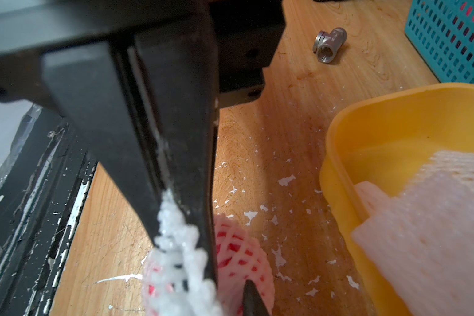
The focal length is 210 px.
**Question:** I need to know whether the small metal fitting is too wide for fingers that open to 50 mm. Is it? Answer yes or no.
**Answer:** no

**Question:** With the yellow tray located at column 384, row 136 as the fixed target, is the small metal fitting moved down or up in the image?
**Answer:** down

